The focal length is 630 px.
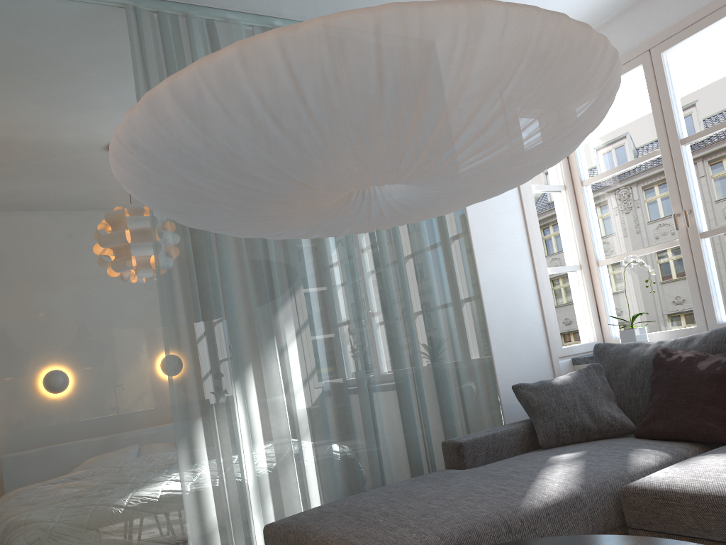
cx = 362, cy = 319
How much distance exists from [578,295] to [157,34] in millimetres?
38803

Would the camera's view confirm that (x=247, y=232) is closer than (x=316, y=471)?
Yes

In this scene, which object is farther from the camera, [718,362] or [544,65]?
[718,362]

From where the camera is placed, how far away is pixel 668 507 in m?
2.06

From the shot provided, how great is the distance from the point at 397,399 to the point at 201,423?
101 centimetres

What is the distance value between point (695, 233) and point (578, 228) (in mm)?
774

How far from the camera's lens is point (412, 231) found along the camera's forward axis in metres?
3.41

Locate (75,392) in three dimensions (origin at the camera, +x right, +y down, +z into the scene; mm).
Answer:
(-1133, 288, 2471)

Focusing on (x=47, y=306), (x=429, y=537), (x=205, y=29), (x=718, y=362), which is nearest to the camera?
(x=429, y=537)

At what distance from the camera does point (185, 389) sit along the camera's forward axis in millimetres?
2686

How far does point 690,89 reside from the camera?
87.1ft

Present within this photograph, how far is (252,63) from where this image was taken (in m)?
1.24

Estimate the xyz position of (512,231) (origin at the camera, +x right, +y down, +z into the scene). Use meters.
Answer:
(0.90, -0.53, 3.79)

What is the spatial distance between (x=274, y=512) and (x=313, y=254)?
4.02 feet

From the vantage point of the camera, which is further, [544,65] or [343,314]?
[343,314]

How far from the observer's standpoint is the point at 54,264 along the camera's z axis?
2.50 metres

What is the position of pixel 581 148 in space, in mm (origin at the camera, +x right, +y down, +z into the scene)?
(13528, -10603, 38903)

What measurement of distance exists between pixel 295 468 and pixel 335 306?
0.80 meters

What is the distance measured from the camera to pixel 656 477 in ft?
7.23

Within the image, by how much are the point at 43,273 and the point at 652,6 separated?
3.46 meters

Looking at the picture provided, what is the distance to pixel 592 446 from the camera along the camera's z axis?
285cm

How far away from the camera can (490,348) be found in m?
3.57

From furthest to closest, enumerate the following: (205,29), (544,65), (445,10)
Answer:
(205,29), (544,65), (445,10)
